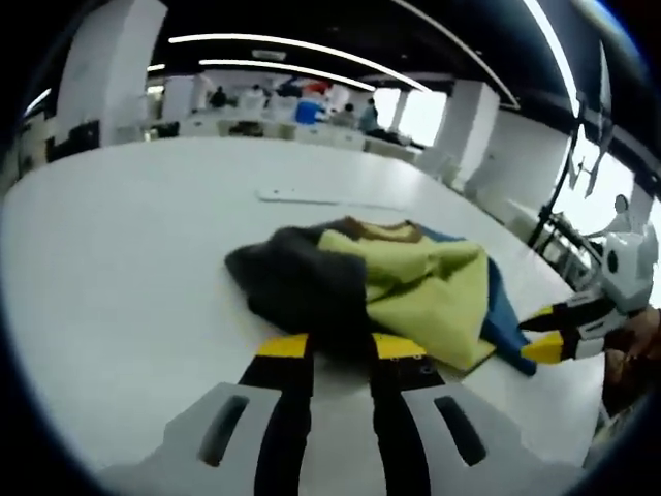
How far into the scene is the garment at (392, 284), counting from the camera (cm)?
Approximately 16.9 centimetres
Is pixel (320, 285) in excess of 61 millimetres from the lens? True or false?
True
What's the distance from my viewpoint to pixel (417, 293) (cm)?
Approximately 16.6 centimetres
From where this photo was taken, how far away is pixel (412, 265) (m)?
Approximately 0.168 metres
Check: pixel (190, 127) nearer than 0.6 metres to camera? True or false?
False
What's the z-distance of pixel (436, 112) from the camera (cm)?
Approximately 418.7 centimetres
